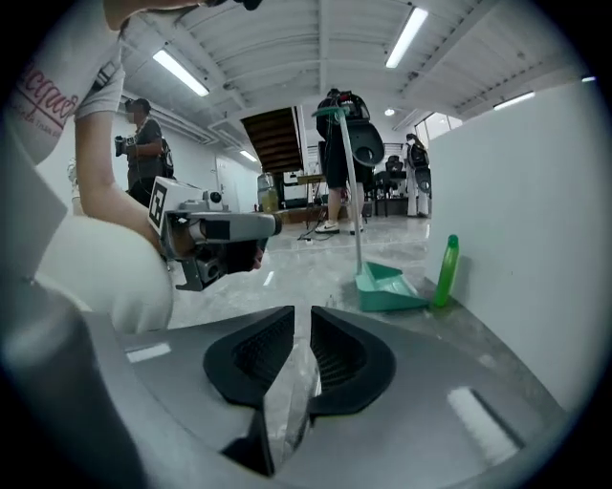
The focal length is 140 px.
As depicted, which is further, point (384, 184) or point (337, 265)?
point (384, 184)

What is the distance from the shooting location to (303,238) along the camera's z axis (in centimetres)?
158.7

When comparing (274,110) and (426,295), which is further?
(274,110)

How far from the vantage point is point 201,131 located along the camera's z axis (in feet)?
7.554

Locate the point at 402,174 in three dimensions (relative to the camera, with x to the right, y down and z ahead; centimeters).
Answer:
(172.3, -119.2, 213.7)

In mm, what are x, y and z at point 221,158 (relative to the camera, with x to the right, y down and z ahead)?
(-2629, -2616, 3768)

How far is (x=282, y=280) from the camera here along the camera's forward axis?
0.753m

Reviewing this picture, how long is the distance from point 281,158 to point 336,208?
3.129 meters

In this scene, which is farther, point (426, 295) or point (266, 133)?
point (266, 133)

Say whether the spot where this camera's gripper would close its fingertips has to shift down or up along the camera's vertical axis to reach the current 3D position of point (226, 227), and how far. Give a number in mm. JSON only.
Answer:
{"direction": "up", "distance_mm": 67}

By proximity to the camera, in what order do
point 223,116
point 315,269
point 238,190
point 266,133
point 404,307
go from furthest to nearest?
point 238,190
point 266,133
point 223,116
point 315,269
point 404,307

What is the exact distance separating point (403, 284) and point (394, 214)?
2482mm

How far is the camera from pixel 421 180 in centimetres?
179.0

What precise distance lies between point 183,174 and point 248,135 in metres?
1.835

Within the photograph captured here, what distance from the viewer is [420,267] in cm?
64.0

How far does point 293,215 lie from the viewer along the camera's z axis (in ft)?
9.167

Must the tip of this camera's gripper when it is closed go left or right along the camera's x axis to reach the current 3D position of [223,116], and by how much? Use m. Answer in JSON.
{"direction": "left", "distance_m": 1.760}

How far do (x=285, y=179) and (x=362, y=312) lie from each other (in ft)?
11.685

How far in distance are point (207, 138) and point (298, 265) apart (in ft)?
13.423

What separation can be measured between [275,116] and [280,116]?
4.47 inches

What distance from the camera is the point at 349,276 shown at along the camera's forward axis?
697 mm

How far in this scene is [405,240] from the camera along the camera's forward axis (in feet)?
3.561

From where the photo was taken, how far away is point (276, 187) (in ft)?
11.701

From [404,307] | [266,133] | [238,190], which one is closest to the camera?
[404,307]

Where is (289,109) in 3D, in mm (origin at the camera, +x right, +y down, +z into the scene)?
(-360, -2993, 2566)

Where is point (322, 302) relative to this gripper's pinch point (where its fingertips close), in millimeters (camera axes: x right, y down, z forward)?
(76, 187, 430)

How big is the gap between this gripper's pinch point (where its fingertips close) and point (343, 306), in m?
0.457
